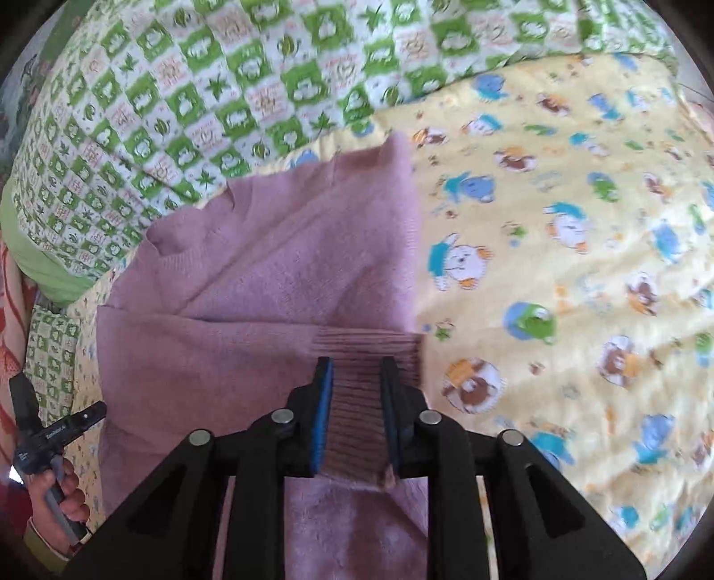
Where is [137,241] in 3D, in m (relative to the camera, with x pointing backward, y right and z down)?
(-0.339, -0.353, -0.088)

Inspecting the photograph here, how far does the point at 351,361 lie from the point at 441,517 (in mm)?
90

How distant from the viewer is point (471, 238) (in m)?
0.145

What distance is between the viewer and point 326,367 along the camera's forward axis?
0.104 metres

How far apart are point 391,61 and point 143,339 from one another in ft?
1.153

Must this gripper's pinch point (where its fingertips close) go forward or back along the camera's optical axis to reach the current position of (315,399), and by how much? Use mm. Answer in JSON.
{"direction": "back", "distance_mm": 42}

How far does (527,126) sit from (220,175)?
31.9cm

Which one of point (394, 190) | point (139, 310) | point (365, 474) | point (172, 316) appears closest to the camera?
point (365, 474)

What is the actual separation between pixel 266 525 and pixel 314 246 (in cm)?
14.6

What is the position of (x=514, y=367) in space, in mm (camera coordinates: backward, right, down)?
(-120, 81, 36)

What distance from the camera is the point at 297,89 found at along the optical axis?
7.68 inches

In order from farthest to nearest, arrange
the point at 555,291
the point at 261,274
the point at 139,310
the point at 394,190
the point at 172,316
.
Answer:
the point at 139,310 > the point at 172,316 > the point at 261,274 > the point at 394,190 > the point at 555,291

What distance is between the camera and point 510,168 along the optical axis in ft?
0.497

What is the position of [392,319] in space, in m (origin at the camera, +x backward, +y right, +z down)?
(-0.131, 0.018, 0.011)

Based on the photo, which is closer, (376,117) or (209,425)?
(209,425)

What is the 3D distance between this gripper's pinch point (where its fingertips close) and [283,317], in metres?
0.062

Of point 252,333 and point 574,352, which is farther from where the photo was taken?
point 252,333

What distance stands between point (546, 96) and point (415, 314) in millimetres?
233

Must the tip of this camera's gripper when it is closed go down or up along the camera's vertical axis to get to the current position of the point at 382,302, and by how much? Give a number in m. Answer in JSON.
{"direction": "up", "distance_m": 0.033}

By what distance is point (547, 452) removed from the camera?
0.308 feet

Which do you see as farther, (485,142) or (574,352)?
(485,142)

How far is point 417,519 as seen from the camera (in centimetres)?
9.5

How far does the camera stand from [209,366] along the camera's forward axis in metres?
0.175

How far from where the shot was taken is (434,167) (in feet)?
0.584

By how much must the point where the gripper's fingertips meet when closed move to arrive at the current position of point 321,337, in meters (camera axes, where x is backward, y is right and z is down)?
(-0.013, -0.018, -0.015)

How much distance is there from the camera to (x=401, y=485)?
0.339 feet

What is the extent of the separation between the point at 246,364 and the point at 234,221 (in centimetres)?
14.4
